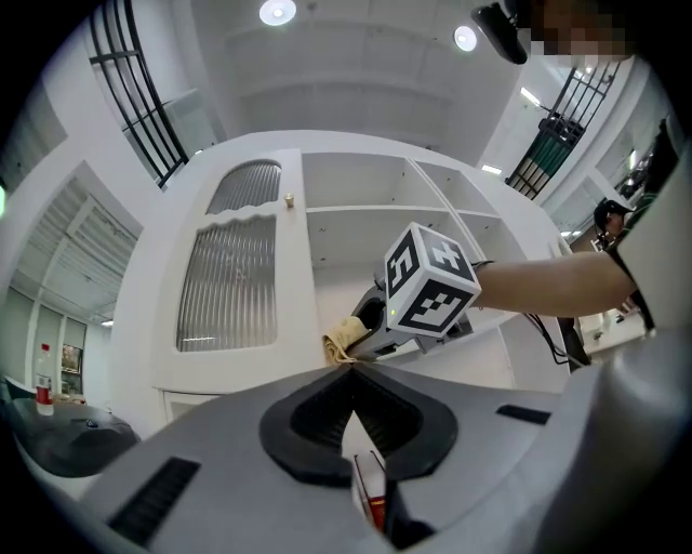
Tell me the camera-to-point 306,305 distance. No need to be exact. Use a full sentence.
The distance between the lens and point 306,305 is 223 millimetres.
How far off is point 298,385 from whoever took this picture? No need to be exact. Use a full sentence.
From where the picture was taken, point 298,385 is about 75 millimetres away.
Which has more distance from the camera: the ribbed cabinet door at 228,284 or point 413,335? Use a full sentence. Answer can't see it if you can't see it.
Of point 413,335 and the ribbed cabinet door at 228,284, the more remote from the camera is the ribbed cabinet door at 228,284.
